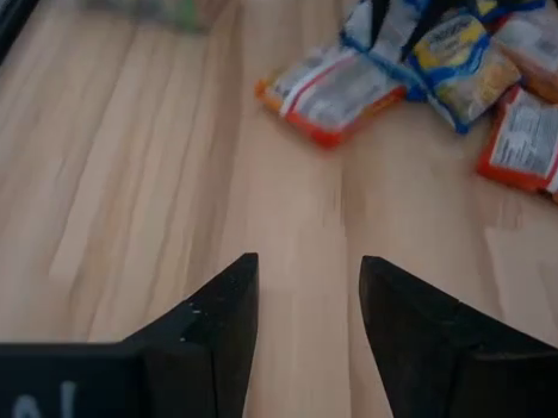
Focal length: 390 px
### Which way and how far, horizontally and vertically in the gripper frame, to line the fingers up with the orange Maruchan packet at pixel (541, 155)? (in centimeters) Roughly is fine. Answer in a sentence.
The alignment correction needed for the orange Maruchan packet at pixel (541, 155) in the tool frame is 26 cm to the right and 3 cm down.

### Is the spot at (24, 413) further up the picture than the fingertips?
No.

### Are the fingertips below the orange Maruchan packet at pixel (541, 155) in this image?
Yes.

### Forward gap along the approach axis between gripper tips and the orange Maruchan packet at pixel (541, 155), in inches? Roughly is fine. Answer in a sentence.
Along the gripper's pointing direction, the orange Maruchan packet at pixel (541, 155) lies ahead of the fingertips by 11 in.

